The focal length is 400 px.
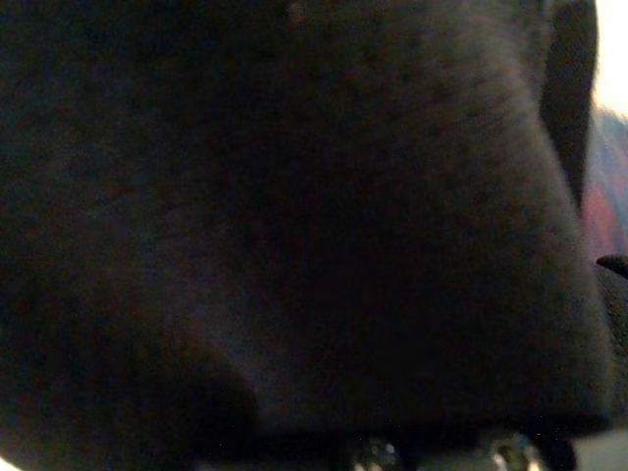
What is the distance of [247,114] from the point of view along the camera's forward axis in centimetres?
6.1

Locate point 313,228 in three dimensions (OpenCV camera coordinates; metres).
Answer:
(0.000, 0.000, 0.063)

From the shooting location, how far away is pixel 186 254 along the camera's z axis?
6.4 cm

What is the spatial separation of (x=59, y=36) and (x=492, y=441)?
0.302 feet

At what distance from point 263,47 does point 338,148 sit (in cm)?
1.9

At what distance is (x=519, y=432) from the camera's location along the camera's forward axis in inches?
2.67

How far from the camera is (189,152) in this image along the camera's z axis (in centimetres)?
6.1

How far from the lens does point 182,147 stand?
0.201ft

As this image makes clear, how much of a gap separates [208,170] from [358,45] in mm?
30

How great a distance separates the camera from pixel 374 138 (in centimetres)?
6.2

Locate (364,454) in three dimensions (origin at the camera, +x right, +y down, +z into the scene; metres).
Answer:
(0.008, 0.037, 0.065)

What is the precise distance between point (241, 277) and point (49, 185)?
0.106ft

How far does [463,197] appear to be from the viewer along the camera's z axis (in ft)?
0.212

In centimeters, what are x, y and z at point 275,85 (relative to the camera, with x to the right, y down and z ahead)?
(-0.6, -2.2, 6.1)

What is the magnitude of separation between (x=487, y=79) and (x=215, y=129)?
0.144 feet

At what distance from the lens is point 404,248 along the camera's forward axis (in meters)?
0.065

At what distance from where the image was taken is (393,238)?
2.53 inches
